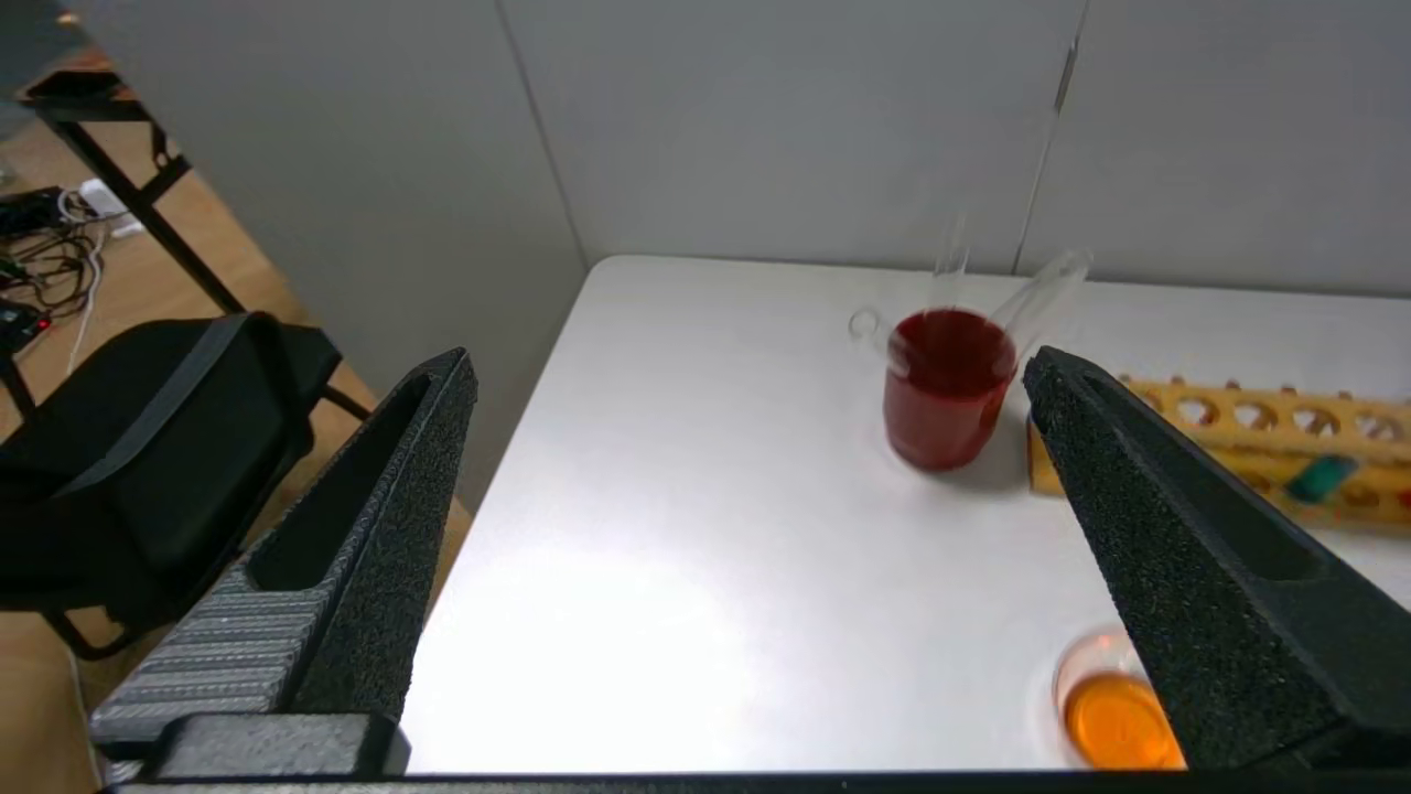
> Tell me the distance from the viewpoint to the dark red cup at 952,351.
About 495 millimetres from the camera.
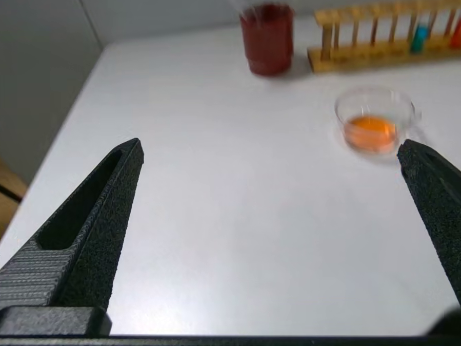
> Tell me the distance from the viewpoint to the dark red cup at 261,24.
About 460 millimetres from the camera.
